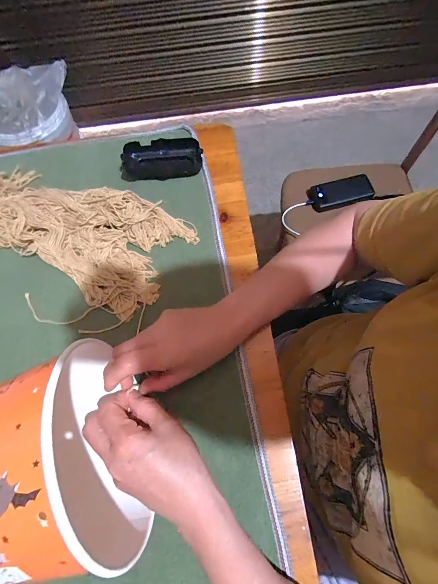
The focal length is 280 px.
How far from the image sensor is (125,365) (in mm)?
251

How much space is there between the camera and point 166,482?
22.5 centimetres

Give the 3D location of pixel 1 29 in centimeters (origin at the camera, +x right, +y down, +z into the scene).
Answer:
(-83.5, -100.6, 111.3)

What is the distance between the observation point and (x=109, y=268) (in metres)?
0.362

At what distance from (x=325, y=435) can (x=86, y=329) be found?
305mm

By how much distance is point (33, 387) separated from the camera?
188 millimetres

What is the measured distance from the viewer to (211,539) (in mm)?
218

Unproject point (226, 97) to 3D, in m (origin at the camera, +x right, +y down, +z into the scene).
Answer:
(0.037, -0.987, 1.462)

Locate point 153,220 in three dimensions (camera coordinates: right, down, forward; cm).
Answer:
(-8.7, -9.4, 37.7)

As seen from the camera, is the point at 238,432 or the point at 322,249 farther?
the point at 322,249

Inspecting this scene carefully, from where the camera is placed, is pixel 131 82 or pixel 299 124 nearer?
pixel 131 82

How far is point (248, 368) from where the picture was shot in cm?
32.2

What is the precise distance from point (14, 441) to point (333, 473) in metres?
0.293

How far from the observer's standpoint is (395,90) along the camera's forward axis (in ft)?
4.831

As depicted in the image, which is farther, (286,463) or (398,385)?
(286,463)

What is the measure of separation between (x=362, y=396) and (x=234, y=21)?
57.59 inches

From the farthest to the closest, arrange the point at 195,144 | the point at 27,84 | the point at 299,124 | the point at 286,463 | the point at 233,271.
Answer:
the point at 299,124, the point at 27,84, the point at 195,144, the point at 233,271, the point at 286,463

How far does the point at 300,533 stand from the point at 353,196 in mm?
723

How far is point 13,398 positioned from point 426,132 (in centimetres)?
91.6

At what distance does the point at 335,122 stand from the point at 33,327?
5.101ft

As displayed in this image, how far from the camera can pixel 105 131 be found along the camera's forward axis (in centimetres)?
149.8

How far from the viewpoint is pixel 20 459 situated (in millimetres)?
161

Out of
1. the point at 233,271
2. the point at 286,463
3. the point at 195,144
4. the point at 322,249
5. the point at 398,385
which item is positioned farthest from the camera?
the point at 195,144
